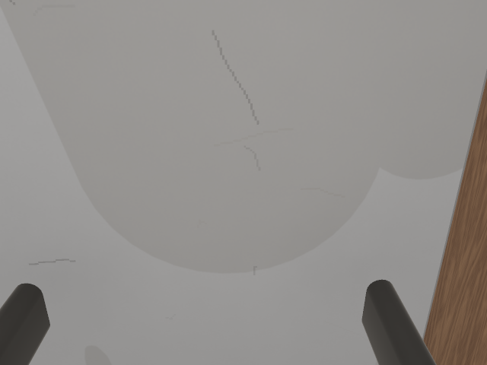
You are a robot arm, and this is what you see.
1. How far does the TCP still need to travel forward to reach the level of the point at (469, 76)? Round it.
Roughly 2cm ahead of the tips.
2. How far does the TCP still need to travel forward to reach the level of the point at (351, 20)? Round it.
Roughly 2cm ahead of the tips.
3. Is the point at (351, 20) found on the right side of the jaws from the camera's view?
yes
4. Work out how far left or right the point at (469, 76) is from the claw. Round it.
My estimate is 9cm right.
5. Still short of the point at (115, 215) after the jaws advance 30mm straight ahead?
no
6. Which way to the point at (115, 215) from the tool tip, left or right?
Going by the photo, left.
